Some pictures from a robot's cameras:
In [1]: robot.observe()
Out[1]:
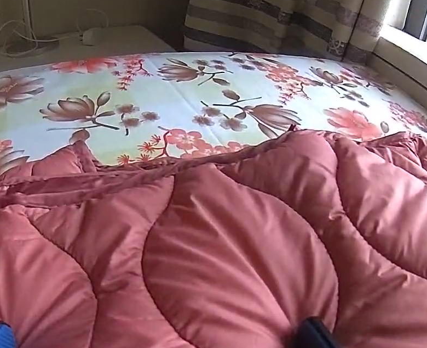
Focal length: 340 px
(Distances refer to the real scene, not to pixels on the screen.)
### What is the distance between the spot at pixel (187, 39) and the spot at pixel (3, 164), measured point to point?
About 0.802 metres apart.

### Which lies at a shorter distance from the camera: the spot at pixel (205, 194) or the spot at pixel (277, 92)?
The spot at pixel (205, 194) is closer.

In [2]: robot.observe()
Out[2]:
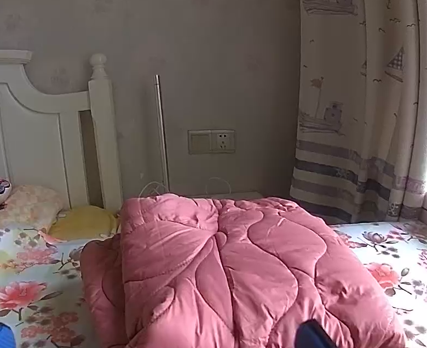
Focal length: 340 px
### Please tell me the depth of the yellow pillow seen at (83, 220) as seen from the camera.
1.138 metres, roughly.

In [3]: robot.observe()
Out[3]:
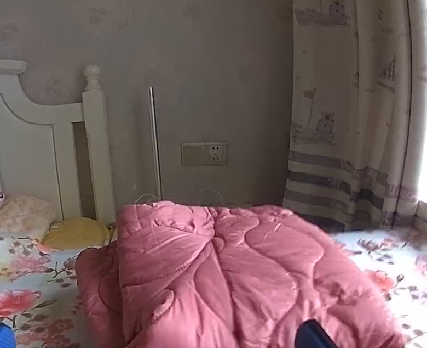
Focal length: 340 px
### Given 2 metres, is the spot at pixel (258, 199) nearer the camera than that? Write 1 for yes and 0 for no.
1

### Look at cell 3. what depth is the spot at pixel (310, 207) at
It's 1.114 metres away.

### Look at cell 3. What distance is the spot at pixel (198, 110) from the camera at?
Roughly 1.332 metres from the viewpoint.

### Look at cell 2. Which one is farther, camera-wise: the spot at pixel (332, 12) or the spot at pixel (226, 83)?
I'd go with the spot at pixel (226, 83).

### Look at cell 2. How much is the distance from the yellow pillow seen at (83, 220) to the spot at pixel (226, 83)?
My estimate is 0.759 metres.

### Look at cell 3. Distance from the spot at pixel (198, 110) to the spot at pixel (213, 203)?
They're about 0.378 metres apart.

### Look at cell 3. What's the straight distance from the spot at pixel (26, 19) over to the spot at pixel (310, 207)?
Somewhere around 1.326 metres.

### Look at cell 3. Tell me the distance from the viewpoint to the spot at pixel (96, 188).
Roughly 1.276 metres.

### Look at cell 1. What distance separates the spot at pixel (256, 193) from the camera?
0.143 metres.

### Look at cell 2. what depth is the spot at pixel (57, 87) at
1.227 metres or so.

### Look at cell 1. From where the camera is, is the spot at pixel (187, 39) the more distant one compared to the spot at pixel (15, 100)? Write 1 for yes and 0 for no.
1

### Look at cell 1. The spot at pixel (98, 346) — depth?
It's 0.089 metres away.

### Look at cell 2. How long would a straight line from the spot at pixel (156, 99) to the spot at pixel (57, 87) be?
That's roughly 0.400 metres.

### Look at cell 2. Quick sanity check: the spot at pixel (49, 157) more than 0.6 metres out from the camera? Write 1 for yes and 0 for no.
1

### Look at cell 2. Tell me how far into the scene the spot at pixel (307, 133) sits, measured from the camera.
About 1.125 metres from the camera.

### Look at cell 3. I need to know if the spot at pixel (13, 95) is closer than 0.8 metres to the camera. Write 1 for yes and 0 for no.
0

